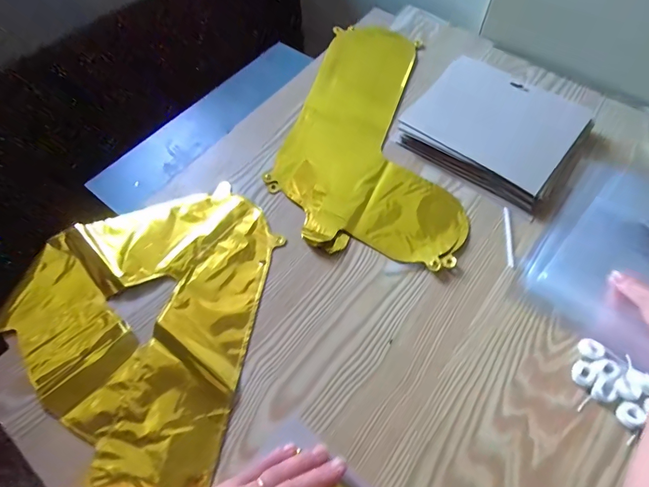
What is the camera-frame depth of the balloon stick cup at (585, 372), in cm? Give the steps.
Opposite edges: (583, 360), (583, 387)
Physical size parallel to the image plane ≈ 2.6 cm
Size in the image = 387 - 360 = 27 px
Focal length ≈ 370 px
Distance from the camera = focal length * physical size / size in the image = 370 * 2.6 / 27 = 35.6 cm
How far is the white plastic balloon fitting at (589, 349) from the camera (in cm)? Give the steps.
Opposite edges: (576, 349), (605, 349)
Physical size parallel to the image plane ≈ 2.8 cm
Size in the image = 605 - 576 = 29 px
Distance from the camera = focal length * physical size / size in the image = 370 * 2.8 / 29 = 35.7 cm
